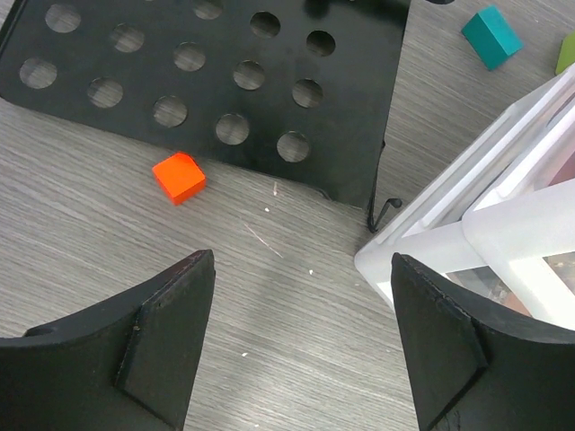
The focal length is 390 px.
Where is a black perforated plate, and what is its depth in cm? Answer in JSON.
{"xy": [197, 81], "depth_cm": 26.8}
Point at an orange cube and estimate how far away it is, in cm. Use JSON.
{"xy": [179, 176], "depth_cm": 25.0}
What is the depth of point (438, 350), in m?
0.096
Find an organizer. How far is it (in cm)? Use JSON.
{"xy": [557, 206], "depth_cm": 12.8}
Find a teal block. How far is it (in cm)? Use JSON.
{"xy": [492, 36], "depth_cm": 35.1}
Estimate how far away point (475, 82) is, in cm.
36.4
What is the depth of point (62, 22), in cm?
25.9
